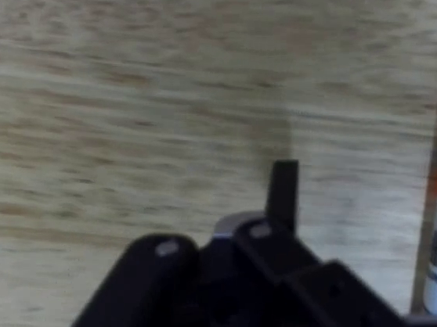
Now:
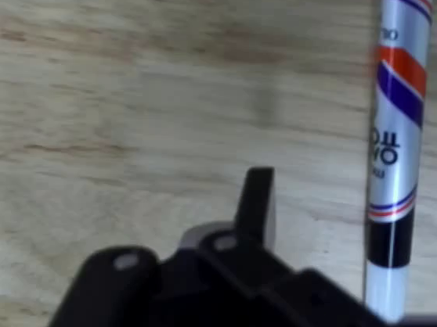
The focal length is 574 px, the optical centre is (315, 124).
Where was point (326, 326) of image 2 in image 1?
on the gripper
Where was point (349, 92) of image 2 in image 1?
out of view
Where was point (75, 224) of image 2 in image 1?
out of view
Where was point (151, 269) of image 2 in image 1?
on the gripper
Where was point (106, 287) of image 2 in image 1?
on the gripper
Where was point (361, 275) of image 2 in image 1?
out of view
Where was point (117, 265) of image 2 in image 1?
on the gripper
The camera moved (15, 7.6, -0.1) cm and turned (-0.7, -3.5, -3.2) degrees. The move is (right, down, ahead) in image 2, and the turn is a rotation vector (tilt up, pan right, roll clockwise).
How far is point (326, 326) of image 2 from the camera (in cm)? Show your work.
In image 1: it moves with the camera, so can't triangulate
Estimated depth ≈ 8.6 cm
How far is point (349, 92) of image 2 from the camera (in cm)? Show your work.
In image 1: out of view, so can't triangulate
Estimated depth ≈ 19.1 cm
